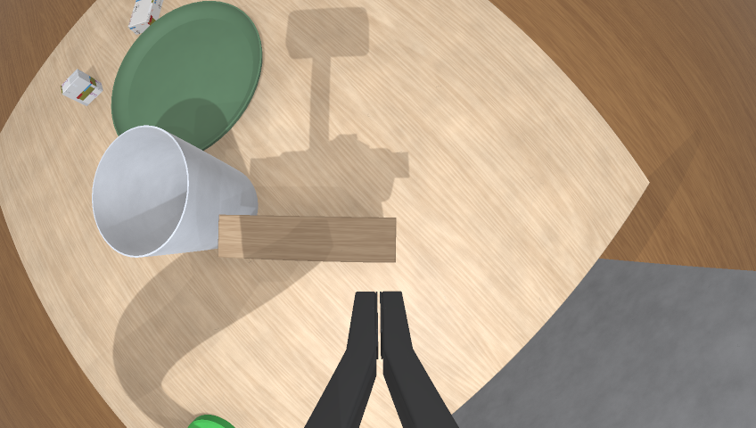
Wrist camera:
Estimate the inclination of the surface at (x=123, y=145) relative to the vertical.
0°
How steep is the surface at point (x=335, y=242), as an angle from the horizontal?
0°
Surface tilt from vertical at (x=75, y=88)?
1°
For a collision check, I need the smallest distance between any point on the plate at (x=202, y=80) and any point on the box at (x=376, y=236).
13 centimeters
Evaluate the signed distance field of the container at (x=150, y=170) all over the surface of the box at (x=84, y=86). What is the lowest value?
27 centimeters
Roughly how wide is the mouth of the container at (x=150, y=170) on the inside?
11 centimeters
